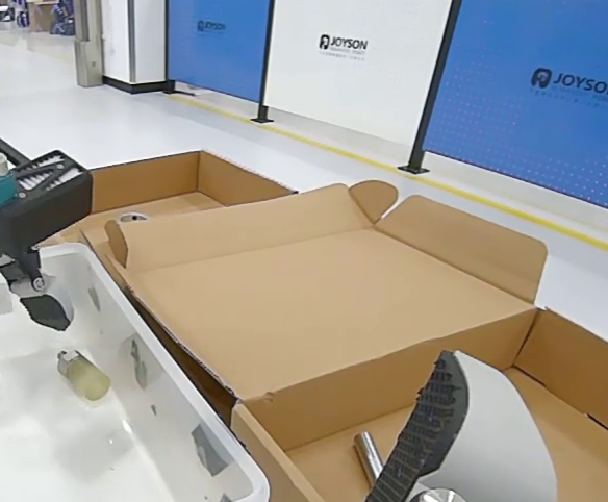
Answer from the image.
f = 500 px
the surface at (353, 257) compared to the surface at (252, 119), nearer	The surface at (353, 257)
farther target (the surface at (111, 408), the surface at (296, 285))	The surface at (296, 285)
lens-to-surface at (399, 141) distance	11.7 feet
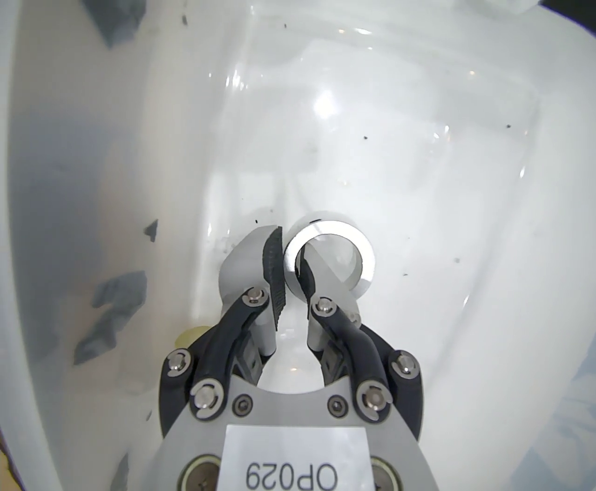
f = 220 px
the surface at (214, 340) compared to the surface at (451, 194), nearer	The surface at (214, 340)
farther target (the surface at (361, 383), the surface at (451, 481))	The surface at (451, 481)
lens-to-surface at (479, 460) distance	0.6 feet
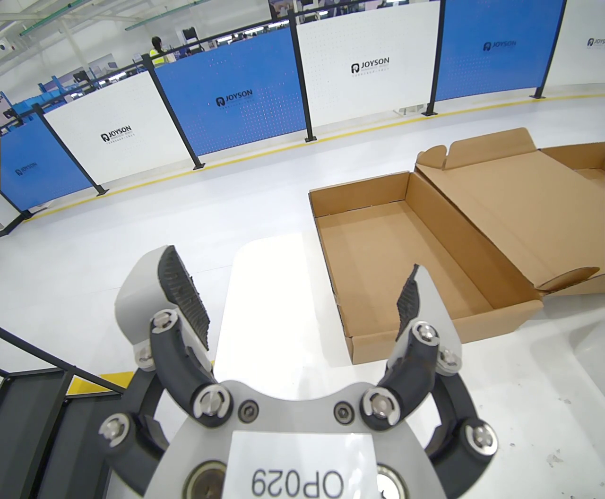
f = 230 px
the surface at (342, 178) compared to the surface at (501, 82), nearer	The surface at (342, 178)
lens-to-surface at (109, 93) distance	7.2 feet
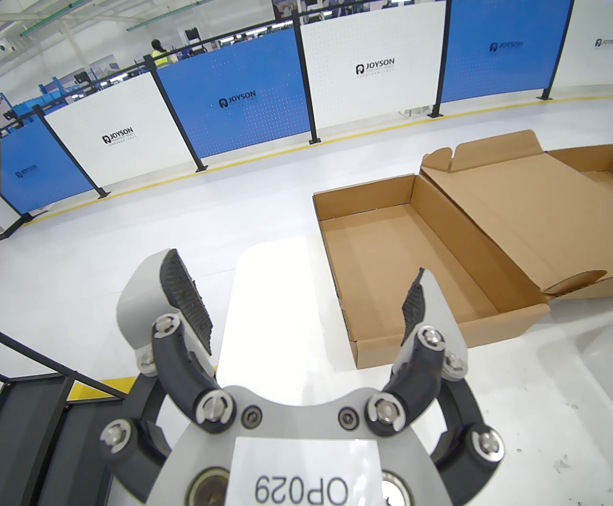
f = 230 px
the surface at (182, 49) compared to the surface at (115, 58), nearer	The surface at (182, 49)
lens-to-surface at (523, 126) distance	6.8 feet
